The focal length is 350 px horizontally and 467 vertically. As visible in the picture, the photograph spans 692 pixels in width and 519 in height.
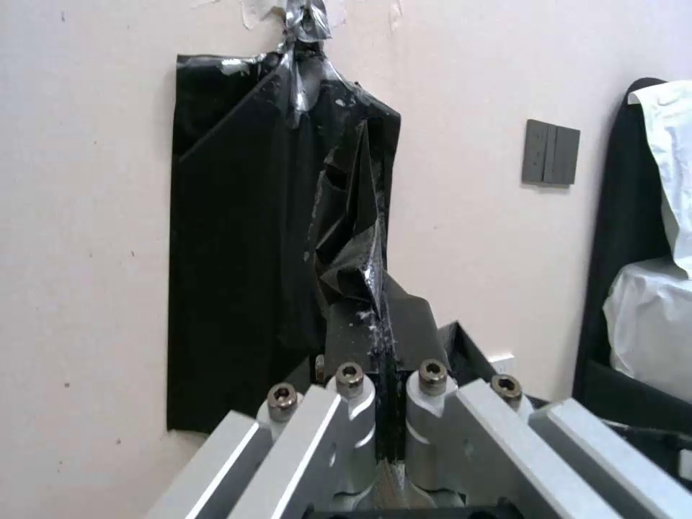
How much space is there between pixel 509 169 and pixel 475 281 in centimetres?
16.8

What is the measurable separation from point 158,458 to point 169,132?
301mm

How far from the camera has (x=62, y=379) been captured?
1.243ft

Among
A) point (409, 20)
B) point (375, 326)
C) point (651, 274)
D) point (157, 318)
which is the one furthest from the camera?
point (651, 274)

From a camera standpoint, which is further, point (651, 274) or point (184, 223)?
point (651, 274)

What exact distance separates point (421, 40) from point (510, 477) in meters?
0.539

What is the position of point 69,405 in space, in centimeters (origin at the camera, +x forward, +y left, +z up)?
(38.5, 30.6, -11.8)

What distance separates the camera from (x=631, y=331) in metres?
0.754

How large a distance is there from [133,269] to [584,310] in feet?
2.989

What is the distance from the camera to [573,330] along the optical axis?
2.674 ft

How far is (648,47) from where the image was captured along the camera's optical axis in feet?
2.560

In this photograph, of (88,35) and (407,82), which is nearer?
(88,35)

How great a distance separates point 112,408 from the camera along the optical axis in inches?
15.98

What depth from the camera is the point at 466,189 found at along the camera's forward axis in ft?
1.991

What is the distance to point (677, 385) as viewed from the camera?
71.2 centimetres

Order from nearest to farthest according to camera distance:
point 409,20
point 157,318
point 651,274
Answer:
1. point 157,318
2. point 409,20
3. point 651,274

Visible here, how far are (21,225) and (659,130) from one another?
3.509ft

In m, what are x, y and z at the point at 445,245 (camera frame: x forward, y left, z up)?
(0.603, -0.171, 0.023)

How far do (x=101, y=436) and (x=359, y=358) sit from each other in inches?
16.85

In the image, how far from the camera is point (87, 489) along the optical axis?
1.327 ft

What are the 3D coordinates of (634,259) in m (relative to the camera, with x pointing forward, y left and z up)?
(0.791, -0.658, 0.006)

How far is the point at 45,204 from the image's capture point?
351 millimetres

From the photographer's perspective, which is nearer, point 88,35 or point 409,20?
point 88,35
